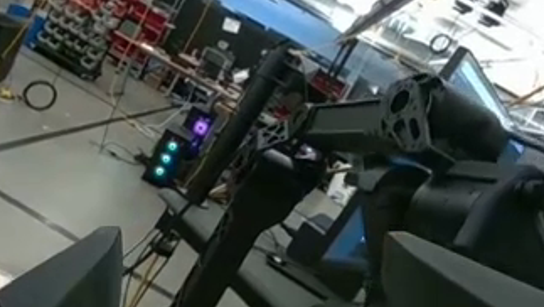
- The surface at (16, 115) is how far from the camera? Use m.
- around 3.89 m
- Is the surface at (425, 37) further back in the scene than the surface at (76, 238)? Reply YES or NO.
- YES
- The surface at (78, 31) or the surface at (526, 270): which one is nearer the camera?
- the surface at (526, 270)
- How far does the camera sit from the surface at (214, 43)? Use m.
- around 5.11 m
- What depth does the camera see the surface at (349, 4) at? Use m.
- around 5.03 m
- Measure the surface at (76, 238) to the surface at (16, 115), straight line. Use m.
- around 1.58 m
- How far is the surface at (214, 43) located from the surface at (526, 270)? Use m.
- around 4.97 m
